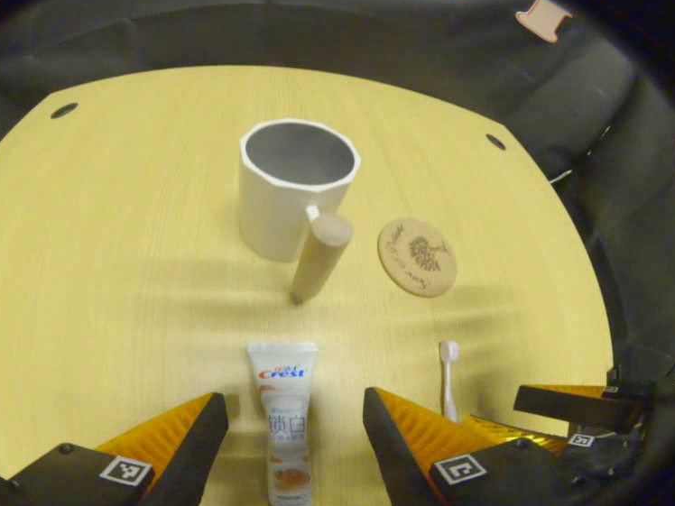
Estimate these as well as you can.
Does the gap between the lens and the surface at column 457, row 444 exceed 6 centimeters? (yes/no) Yes
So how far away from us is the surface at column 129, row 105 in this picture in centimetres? 31.4 centimeters
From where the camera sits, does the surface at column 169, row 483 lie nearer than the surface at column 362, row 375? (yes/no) Yes
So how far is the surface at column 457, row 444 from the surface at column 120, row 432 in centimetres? 23.3 centimeters
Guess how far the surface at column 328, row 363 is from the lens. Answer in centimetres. 22.1 centimeters
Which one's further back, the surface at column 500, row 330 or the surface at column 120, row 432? The surface at column 500, row 330
